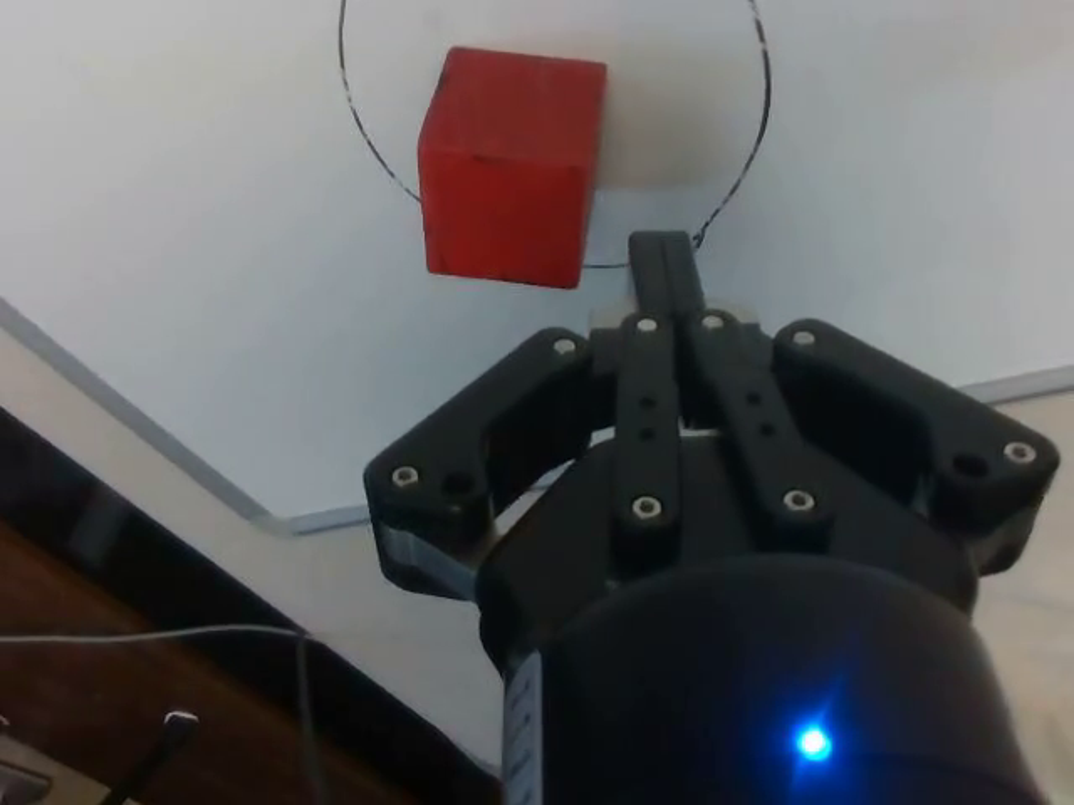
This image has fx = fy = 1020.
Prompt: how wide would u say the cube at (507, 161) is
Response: That'd be about 4.9 cm.

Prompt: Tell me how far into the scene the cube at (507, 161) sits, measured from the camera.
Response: I'd say 27.7 cm.

